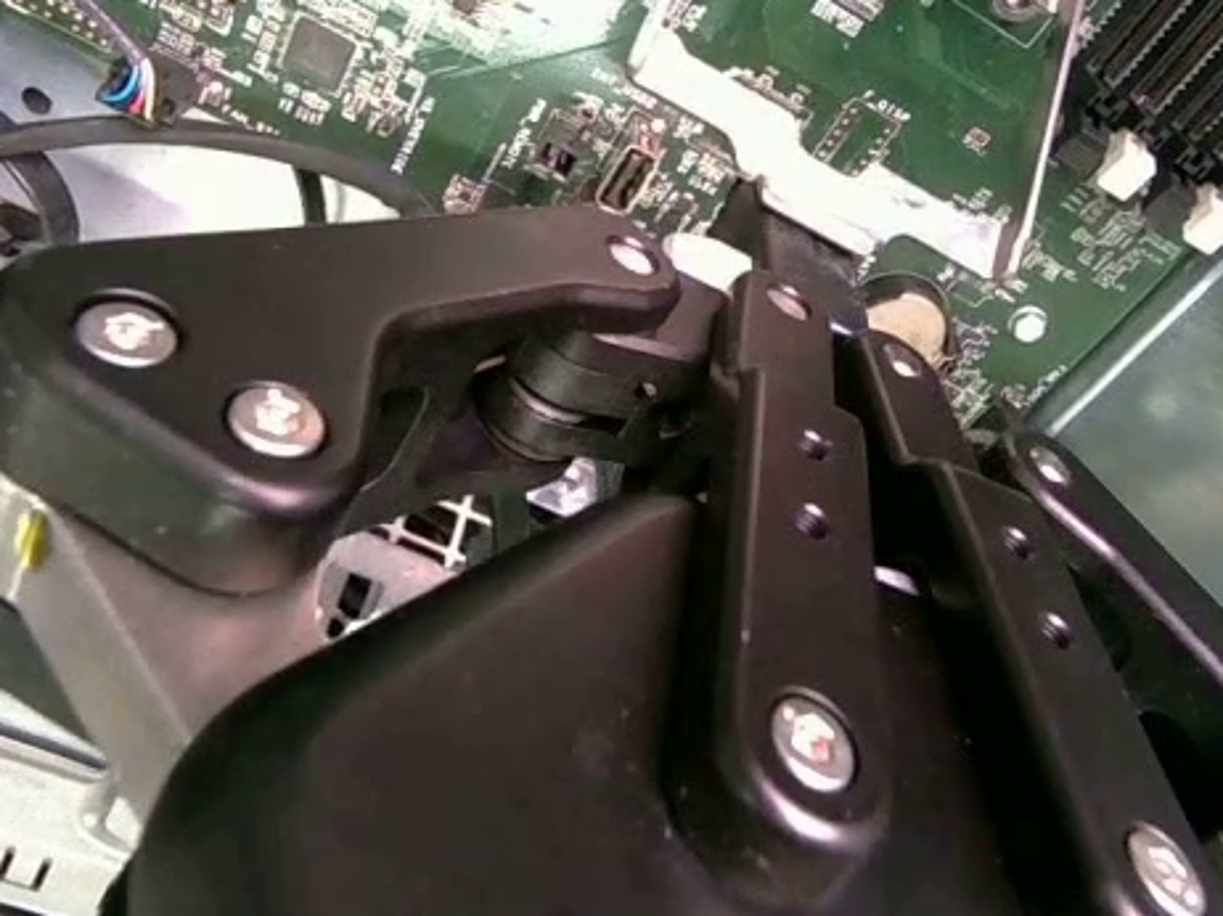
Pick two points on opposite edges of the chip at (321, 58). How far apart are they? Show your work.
Real size ~ 1.1 cm
Endpoints: (290, 42), (347, 71)
Size in the image = sqrt((347 - 290)**2 + (71 - 42)**2) = 64 px
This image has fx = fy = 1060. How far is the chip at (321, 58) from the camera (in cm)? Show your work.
Distance from the camera = focal length * real size / size in the image = 1060 * 1.1 / 64 = 18.2 cm
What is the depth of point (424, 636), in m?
0.07
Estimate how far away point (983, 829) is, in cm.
7.1
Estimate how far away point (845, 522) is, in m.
0.09
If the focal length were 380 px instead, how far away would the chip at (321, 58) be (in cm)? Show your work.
Distance from the camera = focal length * real size / size in the image = 380 * 1.1 / 64 = 6.5 cm
